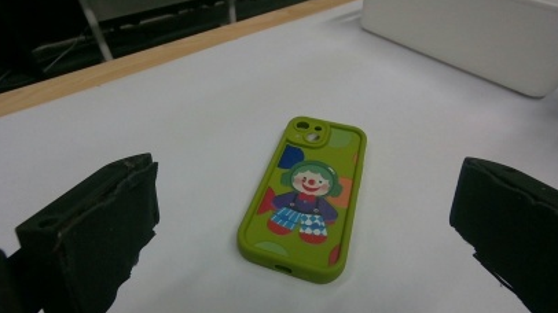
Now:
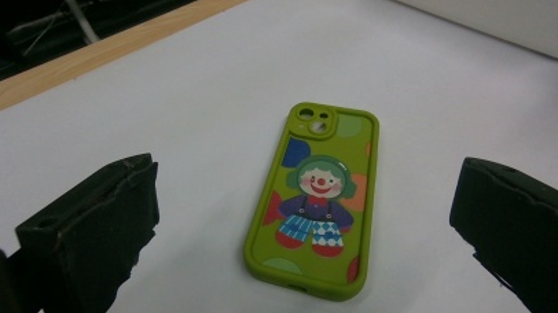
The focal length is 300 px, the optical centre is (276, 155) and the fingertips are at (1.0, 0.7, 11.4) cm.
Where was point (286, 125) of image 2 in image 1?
[284, 134]
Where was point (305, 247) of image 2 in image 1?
[293, 235]
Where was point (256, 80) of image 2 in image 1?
[259, 97]
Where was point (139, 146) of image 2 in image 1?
[142, 148]
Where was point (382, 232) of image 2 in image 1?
[364, 229]
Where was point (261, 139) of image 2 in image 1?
[261, 145]
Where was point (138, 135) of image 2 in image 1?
[143, 138]
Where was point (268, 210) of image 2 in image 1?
[262, 202]
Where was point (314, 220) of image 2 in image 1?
[302, 213]
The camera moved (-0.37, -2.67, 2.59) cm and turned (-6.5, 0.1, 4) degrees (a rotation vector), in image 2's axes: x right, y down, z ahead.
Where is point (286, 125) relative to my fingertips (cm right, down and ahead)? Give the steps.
In image 1: (284, 134)
Lens distortion: small
With the camera's turn undone = (284, 134) rotated by (6.5, -0.1, -4) degrees = (281, 99)
Parallax in y = 99 - 125 = -26 px
Pixels from centre = 99 - 155 = -56 px
Depth = (focal length * move down - pixels from centre * move ahead) / parallax = (300 * (-2.67) - (-56) * 2.59) / (-26) = (-801 - (-145.04)) / (-26) = -655.96 / (-26) = 25.2 cm
Right of the camera = (x - centre x) * depth / focal length = (286 - 276) * 25.2 / 300 = 0.8 cm
Down from the camera = (y - centre y) * depth / focal length = (125 - 155) * 25.2 / 300 = -2.5 cm
Offset = (right, down, depth) - fingertips = (0.8, -2.5, 25.2) - (1.0, 0.7, 11.4) = (-0.2, -3.2, 13.8) cm
Between the fingers? no
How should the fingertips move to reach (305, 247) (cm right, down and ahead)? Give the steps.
In image 1: (293, 235)
Lens distortion: small
With the camera's turn undone = (293, 235) rotated by (6.5, -0.1, -4) degrees = (296, 198)
Parallax in y = 198 - 247 = -49 px
Pixels from centre = 198 - 155 = 43 px
Depth = (focal length * move down - pixels from centre * move ahead) / parallax = (300 * (-2.67) - 43 * 2.59) / (-49) = (-801 - 111.37) / (-49) = -912.37 / (-49) = 18.6 cm
Right of the camera = (x - centre x) * depth / focal length = (305 - 276) * 18.6 / 300 = 1.8 cm
Down from the camera = (y - centre y) * depth / focal length = (247 - 155) * 18.6 / 300 = 5.7 cm
Offset = (right, down, depth) - fingertips = (1.8, 5.7, 18.6) - (1.0, 0.7, 11.4) = (0.8, 5.0, 7.2) cm
Between the fingers? no
